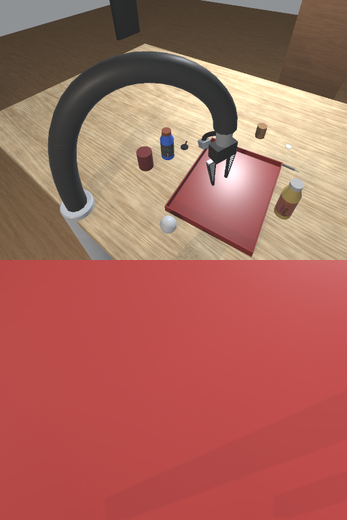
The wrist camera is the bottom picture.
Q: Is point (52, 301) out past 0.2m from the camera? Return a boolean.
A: False
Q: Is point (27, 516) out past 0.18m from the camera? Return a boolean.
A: False
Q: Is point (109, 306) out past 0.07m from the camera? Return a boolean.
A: True
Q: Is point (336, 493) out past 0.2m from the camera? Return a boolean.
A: False
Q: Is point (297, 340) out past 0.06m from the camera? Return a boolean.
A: True
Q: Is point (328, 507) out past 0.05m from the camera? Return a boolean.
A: True
